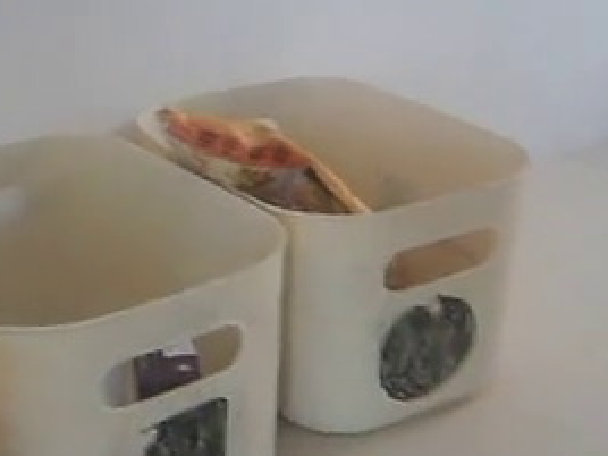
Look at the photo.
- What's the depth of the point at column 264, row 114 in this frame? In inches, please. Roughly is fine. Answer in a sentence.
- The distance from the camera to the point at column 264, row 114 is 32 inches.
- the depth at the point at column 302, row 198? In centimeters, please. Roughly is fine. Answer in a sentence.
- Relative to the camera, the point at column 302, row 198 sits at a depth of 62 centimeters.
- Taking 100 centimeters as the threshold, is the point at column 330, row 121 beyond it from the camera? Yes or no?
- no
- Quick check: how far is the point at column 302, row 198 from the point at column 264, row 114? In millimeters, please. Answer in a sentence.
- The distance of the point at column 302, row 198 from the point at column 264, row 114 is about 200 millimeters.
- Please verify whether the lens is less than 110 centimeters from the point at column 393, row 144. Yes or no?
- yes
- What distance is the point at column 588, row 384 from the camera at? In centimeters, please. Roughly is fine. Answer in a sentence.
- The range from the camera to the point at column 588, row 384 is 70 centimeters.
